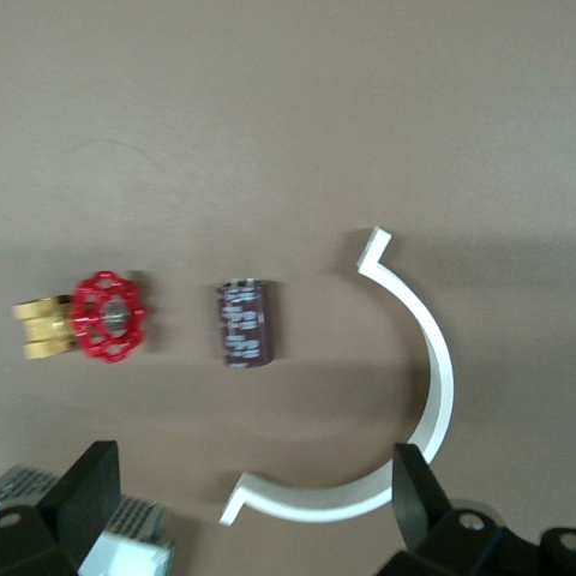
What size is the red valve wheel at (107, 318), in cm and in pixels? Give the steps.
True size ≈ 5.1 cm
Endpoints: (107, 271), (107, 361)
Apparent size = 361 - 271 = 90 px
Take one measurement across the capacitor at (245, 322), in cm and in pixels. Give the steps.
True size ≈ 2.7 cm
Endpoints: (221, 325), (269, 321)
Apparent size = √((269 - 221)² + (325 - 321)²) = 48 px
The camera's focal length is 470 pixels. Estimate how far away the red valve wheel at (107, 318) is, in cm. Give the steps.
Distance from the camera = focal length × true size / apparent size = 470 × 5.1 / 90 = 26.6 cm
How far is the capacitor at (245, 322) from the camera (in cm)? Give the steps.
Distance from the camera = focal length × true size / apparent size = 470 × 2.7 / 48 = 26.4 cm
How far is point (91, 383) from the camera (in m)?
0.302
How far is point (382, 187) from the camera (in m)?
0.268
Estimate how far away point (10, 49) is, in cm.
27.1
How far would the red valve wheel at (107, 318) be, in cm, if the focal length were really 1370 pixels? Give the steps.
Distance from the camera = focal length × true size / apparent size = 1370 × 5.1 / 90 = 77.6 cm
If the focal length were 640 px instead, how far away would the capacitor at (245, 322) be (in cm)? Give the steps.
Distance from the camera = focal length × true size / apparent size = 640 × 2.7 / 48 = 36.0 cm
